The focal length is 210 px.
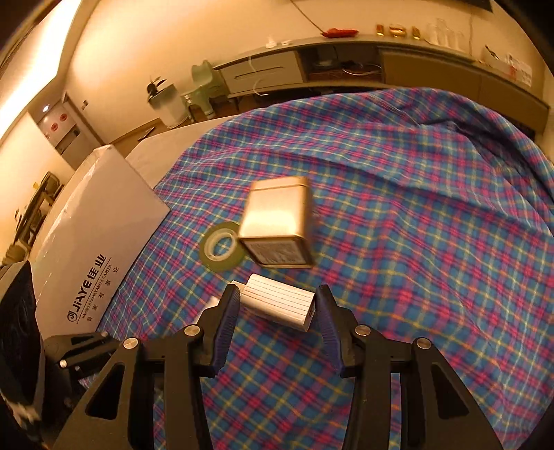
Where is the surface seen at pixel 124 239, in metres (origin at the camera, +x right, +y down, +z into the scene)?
(-0.183, 0.005, 0.209)

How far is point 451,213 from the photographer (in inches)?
5.32

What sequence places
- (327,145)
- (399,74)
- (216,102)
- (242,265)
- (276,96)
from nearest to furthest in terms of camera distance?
(242,265), (327,145), (399,74), (276,96), (216,102)

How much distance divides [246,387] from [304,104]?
0.308 metres

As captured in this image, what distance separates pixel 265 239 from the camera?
13.3 cm

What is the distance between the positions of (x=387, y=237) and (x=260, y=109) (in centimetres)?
24.0

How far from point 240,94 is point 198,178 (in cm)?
144.0

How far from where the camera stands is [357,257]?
150mm

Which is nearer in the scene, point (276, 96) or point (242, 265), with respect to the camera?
point (242, 265)

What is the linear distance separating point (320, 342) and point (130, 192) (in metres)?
0.242

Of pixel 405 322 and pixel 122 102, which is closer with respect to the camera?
pixel 405 322

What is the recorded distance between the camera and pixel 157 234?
245 millimetres

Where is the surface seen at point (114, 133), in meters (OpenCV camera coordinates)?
(-3.197, -2.002, 2.952)

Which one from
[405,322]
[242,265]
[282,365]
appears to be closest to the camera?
[405,322]

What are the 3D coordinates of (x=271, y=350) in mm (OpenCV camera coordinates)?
(-3, 80, 133)

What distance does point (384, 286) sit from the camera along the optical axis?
122 mm

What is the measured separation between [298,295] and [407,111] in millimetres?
248

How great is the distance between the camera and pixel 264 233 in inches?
5.21

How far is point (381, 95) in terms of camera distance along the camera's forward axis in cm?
20.2

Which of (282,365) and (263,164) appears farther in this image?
(263,164)

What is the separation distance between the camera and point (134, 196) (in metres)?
0.207

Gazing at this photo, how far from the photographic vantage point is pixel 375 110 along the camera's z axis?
0.212 m

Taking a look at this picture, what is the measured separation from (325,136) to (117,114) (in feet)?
13.008
